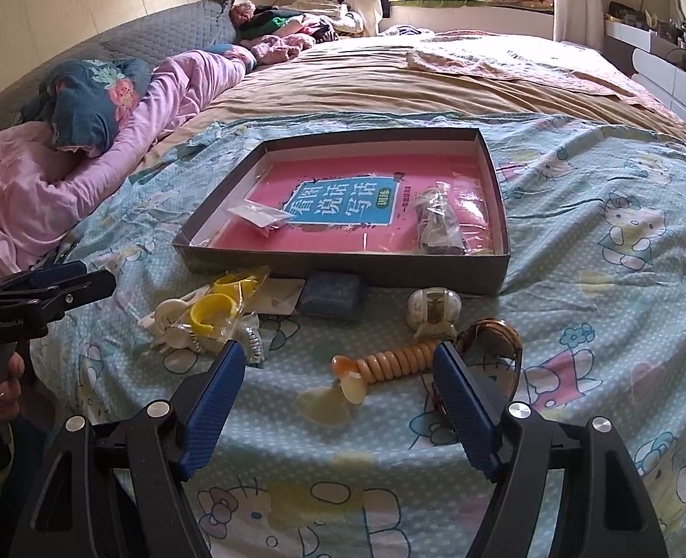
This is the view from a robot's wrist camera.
Input: Which is nearest the camera out of the spot at [203, 99] and the spot at [227, 134]? Reply in plain English.
Output: Looks like the spot at [227, 134].
Input: What's the depth to the spot at [539, 245]? Give it in millimeters. Roughly is fine. Reply in plain English.
Output: About 232 millimeters.
Input: The spot at [72, 331] — depth? Give it in millimeters. Roughly is fine. Reply in plain English.
Output: 279 millimeters from the camera.
Input: Judge whether the spot at [570, 302] lies more than 99 millimeters away from the camera.
Output: yes
Input: Can you tell how far the spot at [437, 98] is from the camera? Give it in millimeters. Roughly is fine. Reply in plain English.
Output: The spot at [437, 98] sits about 510 millimeters away.
Input: How long would a straight line from the spot at [570, 302] to the spot at [437, 98] be? Give it in millimeters. Roughly is fine. Reply in plain English.
Output: It comes to 483 millimeters.
Input: Compute the depth of the spot at [117, 91] in camera coordinates. Give it in millimeters. Roughly is fine. Reply in plain English.
Output: 492 millimeters.
